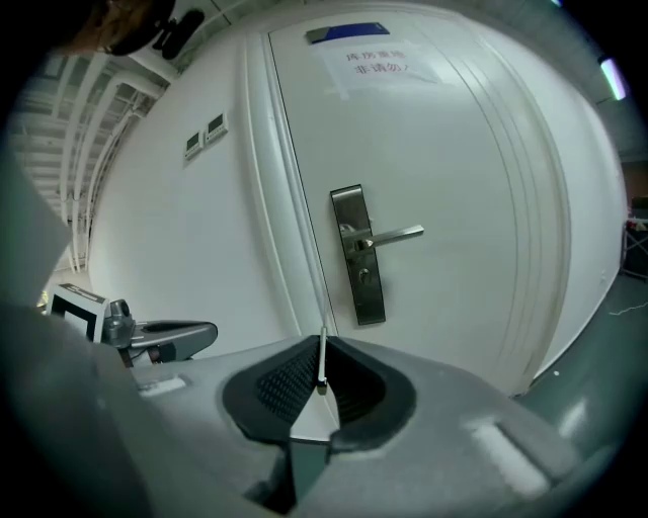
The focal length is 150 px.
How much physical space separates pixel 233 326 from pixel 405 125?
72.9 centimetres

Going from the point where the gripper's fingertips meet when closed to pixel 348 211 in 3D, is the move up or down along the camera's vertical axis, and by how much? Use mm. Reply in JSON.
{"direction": "up", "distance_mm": 154}

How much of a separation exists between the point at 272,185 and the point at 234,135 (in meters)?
0.223

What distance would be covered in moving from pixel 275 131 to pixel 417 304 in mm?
551

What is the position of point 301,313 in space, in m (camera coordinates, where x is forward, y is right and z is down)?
(0.371, -0.062, 0.136)

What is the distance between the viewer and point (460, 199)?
27.5cm

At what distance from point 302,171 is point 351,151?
0.121 meters

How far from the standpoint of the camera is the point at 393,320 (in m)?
0.351

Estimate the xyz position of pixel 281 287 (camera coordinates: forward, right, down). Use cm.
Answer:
(36.4, -10.8, 7.0)

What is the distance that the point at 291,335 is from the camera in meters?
0.394

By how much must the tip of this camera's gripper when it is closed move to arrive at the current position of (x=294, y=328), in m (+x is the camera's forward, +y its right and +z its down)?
(0.277, -0.078, 0.132)

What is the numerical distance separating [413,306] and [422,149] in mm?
371

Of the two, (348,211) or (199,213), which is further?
(199,213)

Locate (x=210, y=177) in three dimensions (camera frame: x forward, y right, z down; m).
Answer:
(0.352, -0.337, -0.238)

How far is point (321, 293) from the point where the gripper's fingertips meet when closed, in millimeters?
260

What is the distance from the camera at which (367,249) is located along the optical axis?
1.059 ft

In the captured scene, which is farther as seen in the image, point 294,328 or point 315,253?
point 294,328

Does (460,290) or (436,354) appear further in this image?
(436,354)

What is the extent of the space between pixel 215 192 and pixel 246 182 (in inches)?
4.47

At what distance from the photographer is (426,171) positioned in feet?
0.913

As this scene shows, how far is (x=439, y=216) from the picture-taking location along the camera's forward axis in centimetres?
29.1

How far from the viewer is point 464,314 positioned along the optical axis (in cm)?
31.7

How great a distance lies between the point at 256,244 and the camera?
0.363 m

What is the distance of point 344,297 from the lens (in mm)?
361

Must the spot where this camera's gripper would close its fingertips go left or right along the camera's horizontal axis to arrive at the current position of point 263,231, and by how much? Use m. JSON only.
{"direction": "left", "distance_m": 0.142}
